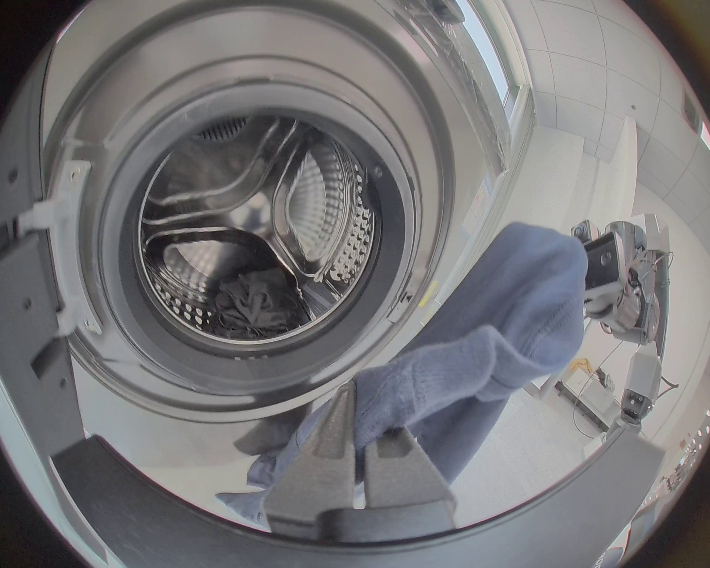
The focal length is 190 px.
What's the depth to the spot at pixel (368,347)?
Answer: Approximately 12.3 inches.
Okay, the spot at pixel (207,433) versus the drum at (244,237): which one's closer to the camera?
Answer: Closer: the spot at pixel (207,433)
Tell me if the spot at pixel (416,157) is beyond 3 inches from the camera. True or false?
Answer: True.
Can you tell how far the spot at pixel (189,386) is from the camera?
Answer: Its depth is about 6.2 inches.
